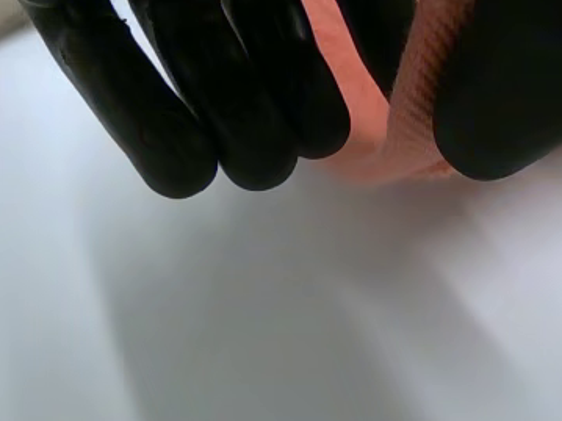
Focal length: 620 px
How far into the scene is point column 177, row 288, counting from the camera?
0.194 m
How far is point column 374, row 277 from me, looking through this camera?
0.186 m
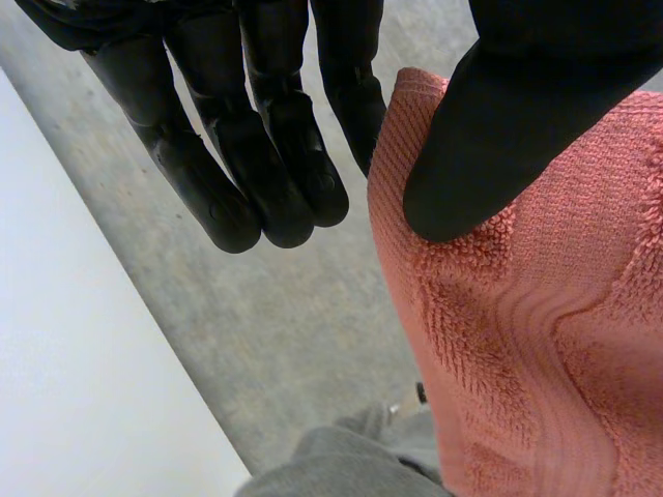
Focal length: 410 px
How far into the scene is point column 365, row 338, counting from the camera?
0.694 m
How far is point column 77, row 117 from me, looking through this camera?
0.657 m
